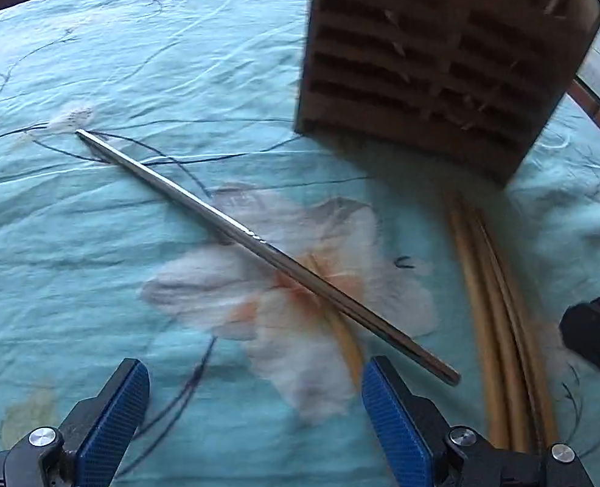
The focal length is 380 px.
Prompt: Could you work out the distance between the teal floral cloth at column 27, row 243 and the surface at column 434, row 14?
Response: about 209 millimeters

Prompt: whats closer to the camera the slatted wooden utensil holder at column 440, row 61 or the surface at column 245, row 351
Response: the surface at column 245, row 351

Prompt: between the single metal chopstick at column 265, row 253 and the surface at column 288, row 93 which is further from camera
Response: the surface at column 288, row 93

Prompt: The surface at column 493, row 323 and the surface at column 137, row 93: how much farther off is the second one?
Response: about 55 millimeters

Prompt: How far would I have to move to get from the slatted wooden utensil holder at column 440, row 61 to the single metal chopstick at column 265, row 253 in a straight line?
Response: about 126 millimeters

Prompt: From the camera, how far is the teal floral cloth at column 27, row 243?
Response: about 132 millimeters

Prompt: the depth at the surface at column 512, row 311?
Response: about 154 millimeters

